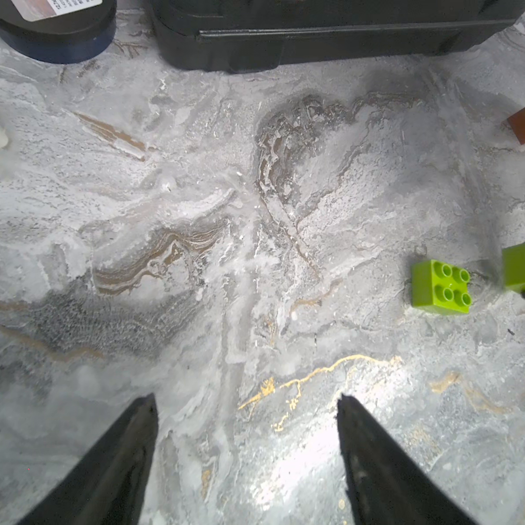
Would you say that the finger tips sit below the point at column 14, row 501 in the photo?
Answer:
No
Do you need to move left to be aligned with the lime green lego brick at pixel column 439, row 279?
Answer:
No
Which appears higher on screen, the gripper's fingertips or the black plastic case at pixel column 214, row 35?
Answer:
The black plastic case at pixel column 214, row 35
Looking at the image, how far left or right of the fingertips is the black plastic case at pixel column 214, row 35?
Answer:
Left 20 millimetres
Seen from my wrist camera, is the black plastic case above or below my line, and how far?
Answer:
Up 116 millimetres
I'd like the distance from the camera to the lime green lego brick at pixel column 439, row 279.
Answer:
Around 208 millimetres
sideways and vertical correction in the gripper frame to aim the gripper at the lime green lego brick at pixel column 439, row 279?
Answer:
Right 135 millimetres; down 24 millimetres
